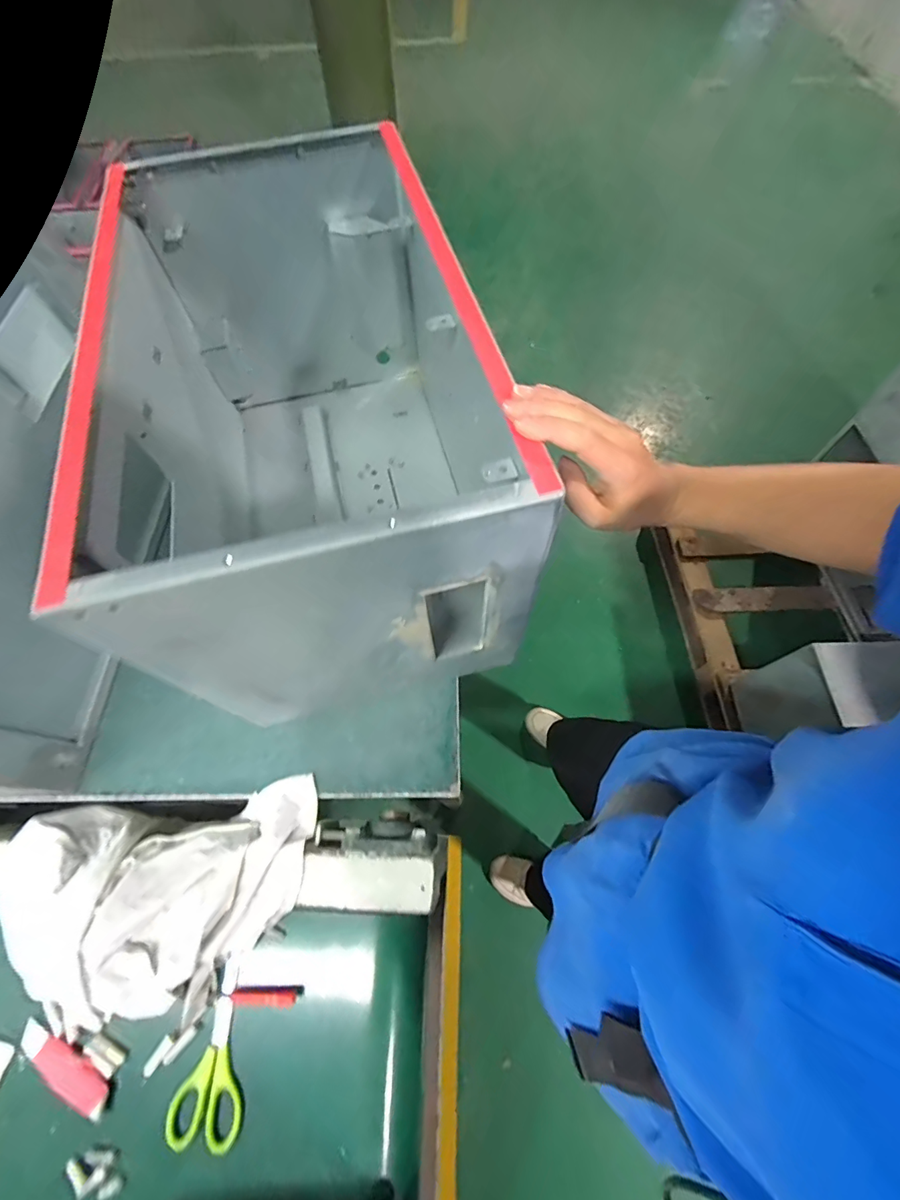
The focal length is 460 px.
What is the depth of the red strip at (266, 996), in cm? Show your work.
Opposite edges: (229, 996), (301, 996)
Actual size across the line of sight ≈ 6.4 cm
Size in the image = 301 - 229 = 72 px
Depth = focal length * actual size / size in the image = 460 * 6.4 / 72 = 40.9 cm
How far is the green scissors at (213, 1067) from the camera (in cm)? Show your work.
Opposite edges: (240, 958), (166, 1145)
Actual size across the line of sight ≈ 17.4 cm
Size in the image = sqrt((240 - 166)^2 + (1145 - 958)^2) = 201 px
Depth = focal length * actual size / size in the image = 460 * 17.4 / 201 = 39.8 cm
